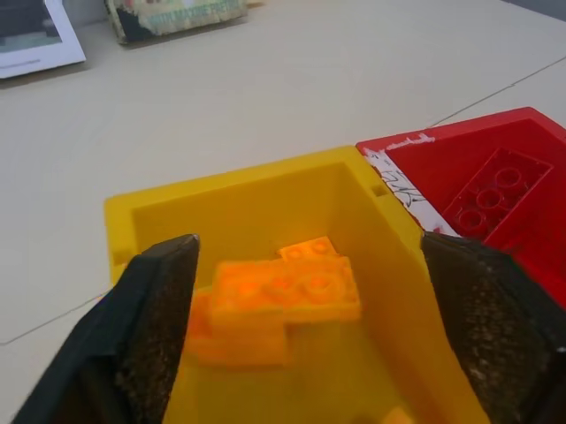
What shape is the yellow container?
It is rectangular, like an open box.

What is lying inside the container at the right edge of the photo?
It is a red toy building brick.

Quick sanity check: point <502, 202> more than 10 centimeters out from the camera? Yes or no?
yes

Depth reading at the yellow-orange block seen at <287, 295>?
~14.6 centimeters

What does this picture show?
Two dark gripper fingers reach over a yellow bin of orange toy bricks, with a red bin holding a red brick beside it on a pale surface.

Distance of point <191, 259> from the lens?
~9.5 centimeters

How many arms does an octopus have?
An octopus has eight arms.

